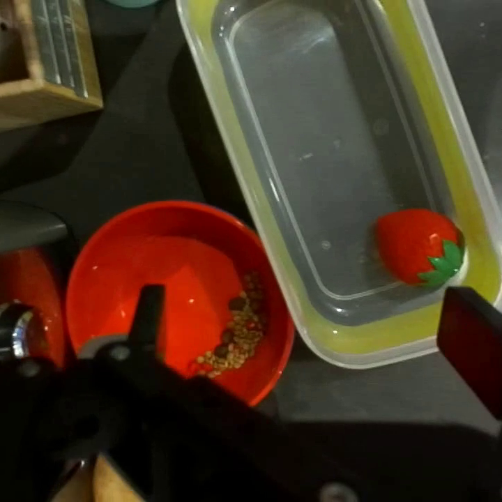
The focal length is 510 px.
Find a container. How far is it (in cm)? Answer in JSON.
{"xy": [341, 123], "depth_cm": 32.7}
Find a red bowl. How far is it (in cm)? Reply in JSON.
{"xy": [178, 245], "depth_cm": 35.9}
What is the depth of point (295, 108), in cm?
33.2
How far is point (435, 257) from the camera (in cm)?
28.6
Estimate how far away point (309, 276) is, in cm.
34.2
